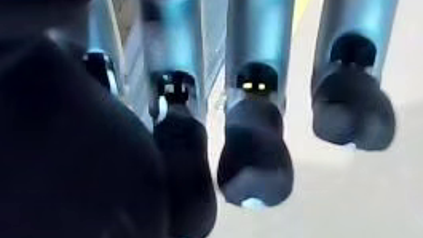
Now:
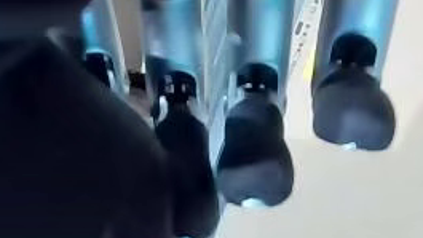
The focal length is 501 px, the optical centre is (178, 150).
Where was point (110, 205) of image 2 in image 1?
on the gripper
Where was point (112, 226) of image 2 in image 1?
on the gripper
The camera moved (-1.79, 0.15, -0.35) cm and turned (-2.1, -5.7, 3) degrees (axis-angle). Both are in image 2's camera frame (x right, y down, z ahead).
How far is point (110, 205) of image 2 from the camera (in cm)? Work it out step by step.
In image 1: it moves with the camera, so can't triangulate
Depth by eye ≈ 7.8 cm
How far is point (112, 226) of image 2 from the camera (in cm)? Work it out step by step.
In image 1: it moves with the camera, so can't triangulate
Depth by eye ≈ 7.8 cm
